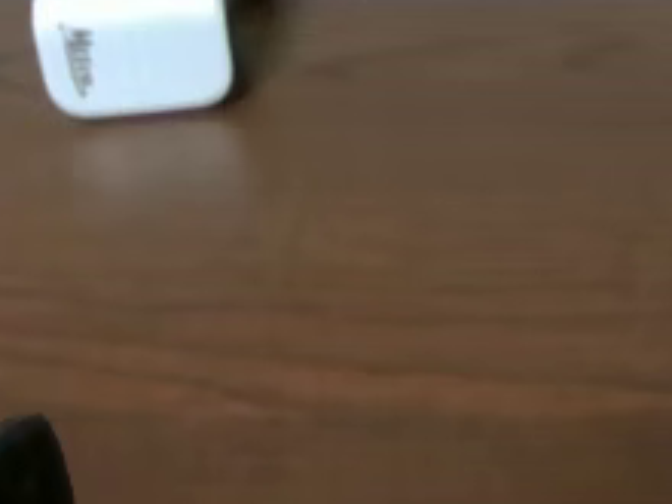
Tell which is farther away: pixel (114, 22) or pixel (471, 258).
pixel (114, 22)

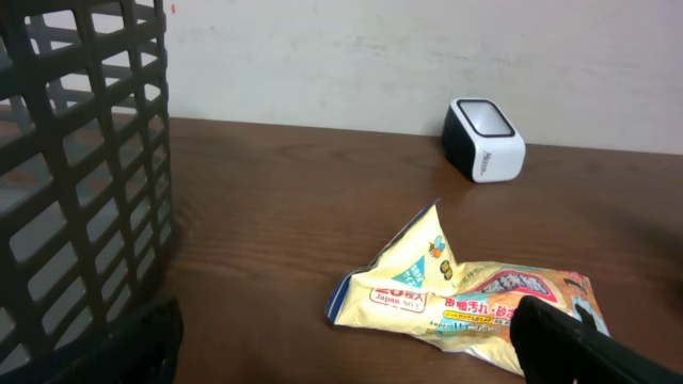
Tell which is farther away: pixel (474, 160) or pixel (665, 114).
pixel (665, 114)

